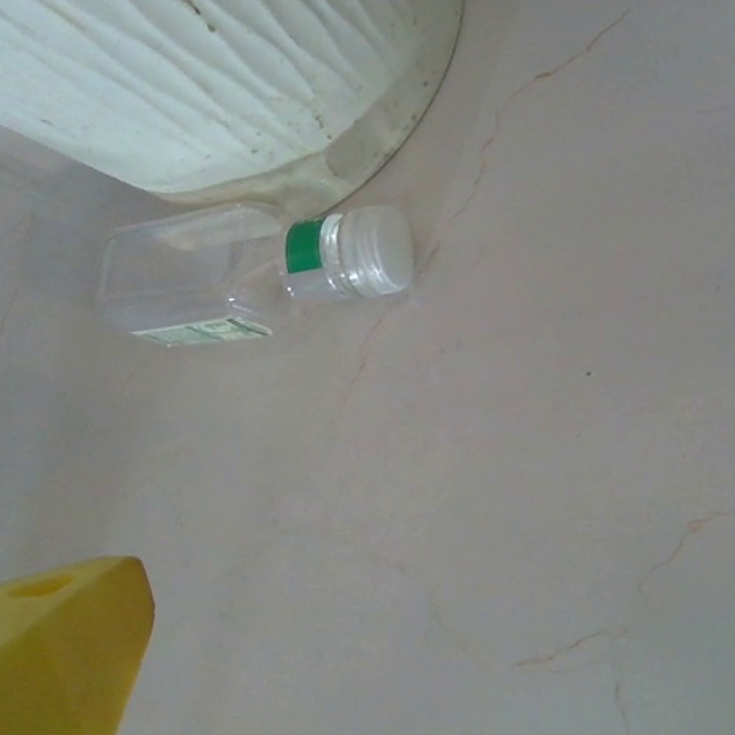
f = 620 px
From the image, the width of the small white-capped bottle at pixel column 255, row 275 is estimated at 6 centimetres.
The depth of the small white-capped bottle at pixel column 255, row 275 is 29 centimetres.
